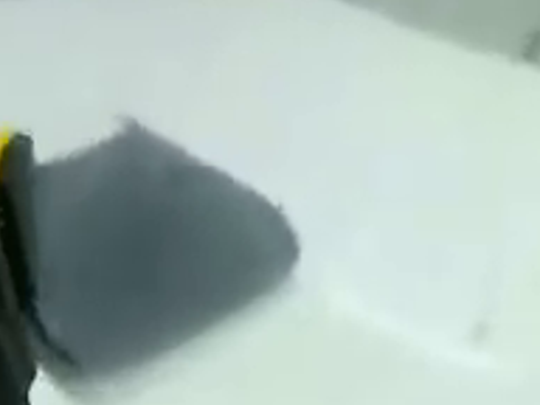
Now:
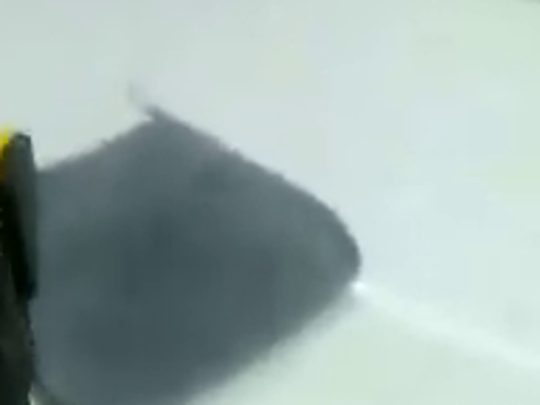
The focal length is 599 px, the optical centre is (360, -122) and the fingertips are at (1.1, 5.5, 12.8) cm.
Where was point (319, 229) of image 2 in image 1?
[267, 223]
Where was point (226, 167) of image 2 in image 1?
[188, 168]
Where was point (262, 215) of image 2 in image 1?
[219, 208]
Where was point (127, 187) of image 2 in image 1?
[110, 179]
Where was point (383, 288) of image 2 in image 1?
[320, 277]
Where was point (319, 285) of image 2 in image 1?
[266, 268]
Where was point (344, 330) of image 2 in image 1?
[286, 308]
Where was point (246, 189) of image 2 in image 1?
[205, 187]
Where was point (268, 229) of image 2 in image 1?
[225, 219]
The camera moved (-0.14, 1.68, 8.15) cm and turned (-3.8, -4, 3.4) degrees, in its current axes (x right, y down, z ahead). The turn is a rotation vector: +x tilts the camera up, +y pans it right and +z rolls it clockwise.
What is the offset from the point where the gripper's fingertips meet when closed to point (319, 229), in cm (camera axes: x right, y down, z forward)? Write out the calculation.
Same point in image 1: (267, 223)
Lens distortion: too large to triangulate
Depth: about 29.9 cm
Right of the camera: about -2.3 cm
Down from the camera: about 20.0 cm
From the fingertips = (right, down, depth) - fingertips = (-2.3, 20.0, 29.9) - (1.1, 5.5, 12.8) = (-3.4, 14.5, 17.1) cm
If I closed now, would that point be between the fingertips? no
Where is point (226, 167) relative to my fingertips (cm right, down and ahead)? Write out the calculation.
Same point in image 1: (188, 168)
Lens distortion: too large to triangulate
Depth: about 32.5 cm
Right of the camera: about -8.1 cm
Down from the camera: about 17.4 cm
From the fingertips = (right, down, depth) - fingertips = (-8.1, 17.4, 32.5) - (1.1, 5.5, 12.8) = (-9.2, 11.9, 19.7) cm
If I closed now, would that point be between the fingertips? no
